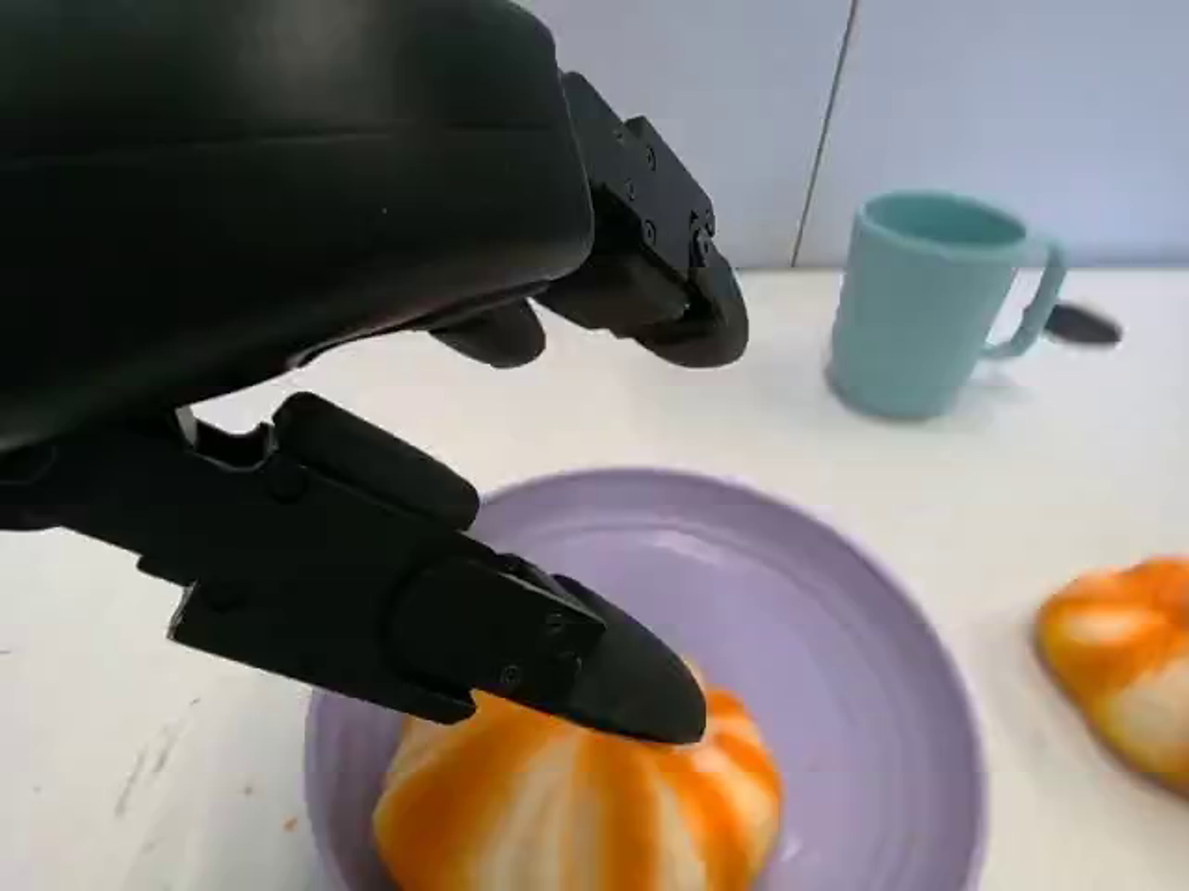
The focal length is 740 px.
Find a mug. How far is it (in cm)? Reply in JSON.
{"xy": [935, 258], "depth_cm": 31.7}
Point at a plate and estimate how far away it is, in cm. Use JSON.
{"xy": [753, 589], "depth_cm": 28.3}
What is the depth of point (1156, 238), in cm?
53.5
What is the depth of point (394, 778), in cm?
19.2
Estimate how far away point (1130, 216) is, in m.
0.519
